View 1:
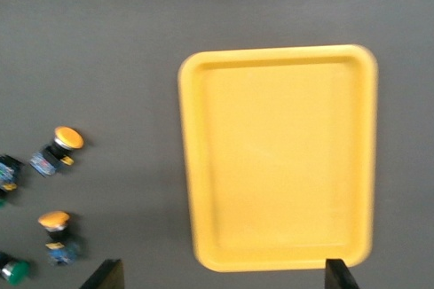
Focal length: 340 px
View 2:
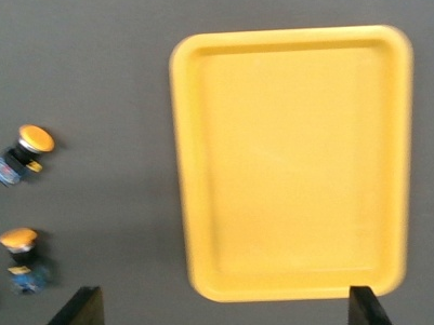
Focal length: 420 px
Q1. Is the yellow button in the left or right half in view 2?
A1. left

